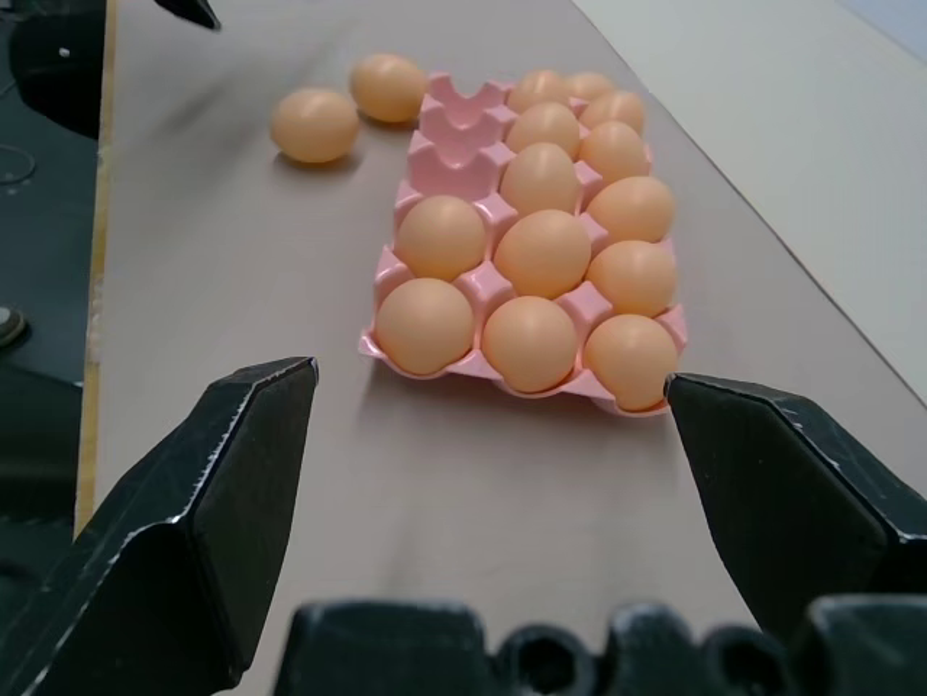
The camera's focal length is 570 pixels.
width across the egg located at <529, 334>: 3.7 centimeters
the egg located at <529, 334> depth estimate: 22.1 centimeters
